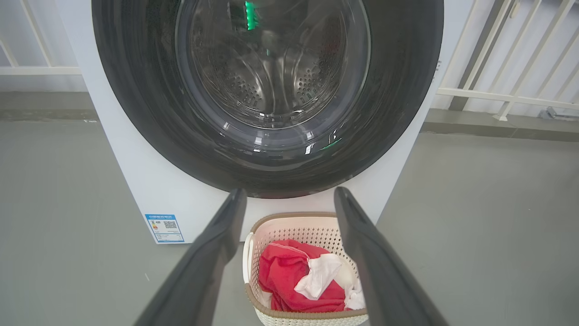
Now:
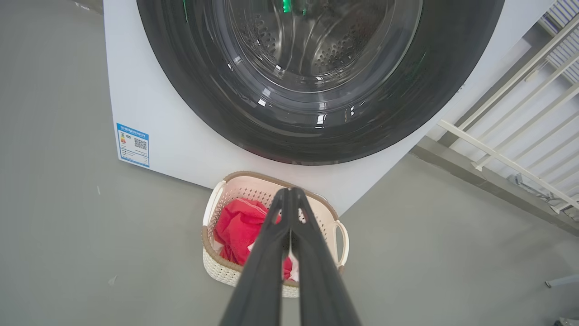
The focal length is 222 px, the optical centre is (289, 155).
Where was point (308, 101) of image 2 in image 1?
[298, 134]
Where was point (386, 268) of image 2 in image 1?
[447, 260]
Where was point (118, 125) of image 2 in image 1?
[147, 215]
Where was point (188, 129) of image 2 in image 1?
[204, 197]
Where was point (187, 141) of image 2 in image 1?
[208, 206]
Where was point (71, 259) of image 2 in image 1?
out of view
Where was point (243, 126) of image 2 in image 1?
[249, 178]
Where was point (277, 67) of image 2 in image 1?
[262, 114]
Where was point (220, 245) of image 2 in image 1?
[269, 294]
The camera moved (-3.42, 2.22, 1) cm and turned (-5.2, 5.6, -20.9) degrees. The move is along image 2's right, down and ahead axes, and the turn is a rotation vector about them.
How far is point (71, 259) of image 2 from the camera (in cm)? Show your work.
In image 1: out of view, so can't triangulate
Depth by eye ≈ 37.3 cm
